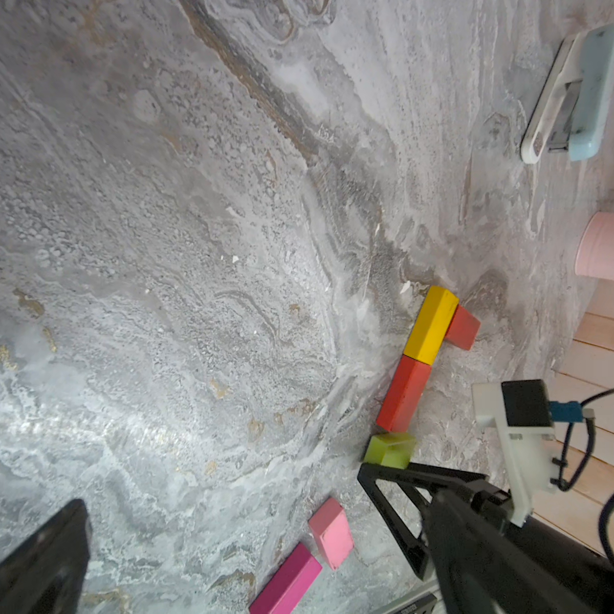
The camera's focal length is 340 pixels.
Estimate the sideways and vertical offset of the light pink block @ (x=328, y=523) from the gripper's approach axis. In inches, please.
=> right by 2.1 in / down by 6.7 in
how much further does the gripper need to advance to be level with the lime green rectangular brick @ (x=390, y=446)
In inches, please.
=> 5.7 in
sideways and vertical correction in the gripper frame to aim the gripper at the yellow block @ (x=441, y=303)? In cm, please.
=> right by 14.8 cm / down by 3.1 cm
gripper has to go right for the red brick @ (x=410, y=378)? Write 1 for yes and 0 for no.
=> 1
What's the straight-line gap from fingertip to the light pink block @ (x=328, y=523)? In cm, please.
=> 21.0 cm
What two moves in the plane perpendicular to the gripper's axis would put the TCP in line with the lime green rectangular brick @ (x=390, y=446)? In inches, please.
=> right by 4.2 in / down by 5.2 in
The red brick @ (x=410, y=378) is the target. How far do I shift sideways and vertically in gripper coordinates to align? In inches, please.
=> right by 4.9 in / down by 3.3 in
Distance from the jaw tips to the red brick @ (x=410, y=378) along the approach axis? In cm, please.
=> 16.8 cm
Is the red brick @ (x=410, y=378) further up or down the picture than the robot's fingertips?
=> up
